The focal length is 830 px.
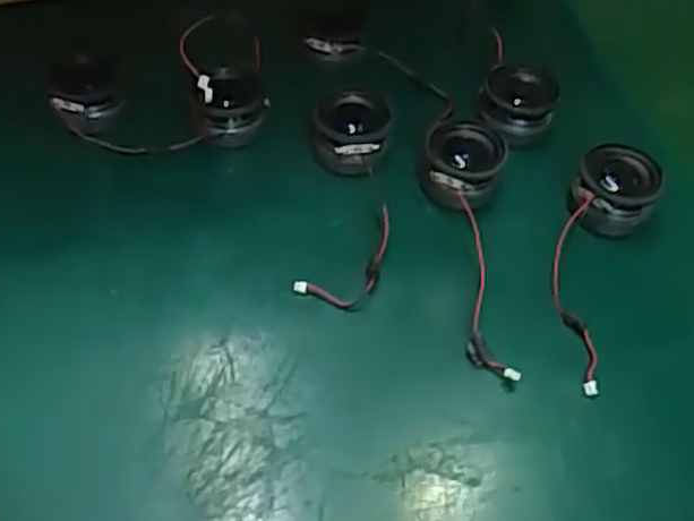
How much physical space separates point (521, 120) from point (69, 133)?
22.2 cm

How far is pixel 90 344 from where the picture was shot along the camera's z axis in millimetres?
337

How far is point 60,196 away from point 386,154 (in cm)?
15.5

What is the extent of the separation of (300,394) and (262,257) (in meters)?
0.068

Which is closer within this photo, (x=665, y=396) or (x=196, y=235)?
(x=665, y=396)

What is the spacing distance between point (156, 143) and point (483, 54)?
20.1 centimetres

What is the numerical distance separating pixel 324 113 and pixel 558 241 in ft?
0.407

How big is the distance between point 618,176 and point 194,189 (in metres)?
0.198

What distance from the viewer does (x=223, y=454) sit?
1.022 feet

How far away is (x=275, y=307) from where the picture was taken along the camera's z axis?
13.88 inches

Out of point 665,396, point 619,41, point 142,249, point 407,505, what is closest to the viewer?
point 407,505

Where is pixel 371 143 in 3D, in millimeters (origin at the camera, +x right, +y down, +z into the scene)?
(12, -55, 389)

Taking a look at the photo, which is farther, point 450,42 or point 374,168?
point 450,42

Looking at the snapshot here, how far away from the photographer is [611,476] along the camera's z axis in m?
0.315

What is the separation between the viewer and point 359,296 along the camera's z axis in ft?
1.170

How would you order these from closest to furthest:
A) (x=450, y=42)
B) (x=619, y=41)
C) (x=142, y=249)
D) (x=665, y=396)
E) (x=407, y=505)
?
(x=407, y=505), (x=665, y=396), (x=142, y=249), (x=450, y=42), (x=619, y=41)

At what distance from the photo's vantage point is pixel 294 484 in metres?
0.307

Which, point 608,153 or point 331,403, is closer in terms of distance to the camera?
point 331,403

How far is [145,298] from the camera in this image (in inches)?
13.86

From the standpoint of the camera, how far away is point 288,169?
15.57 inches

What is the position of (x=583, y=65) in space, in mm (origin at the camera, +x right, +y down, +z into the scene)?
(141, -117, 495)

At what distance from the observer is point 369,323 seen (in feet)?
1.164

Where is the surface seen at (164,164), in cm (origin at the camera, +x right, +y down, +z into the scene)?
(-8.7, -4.6, 39.6)
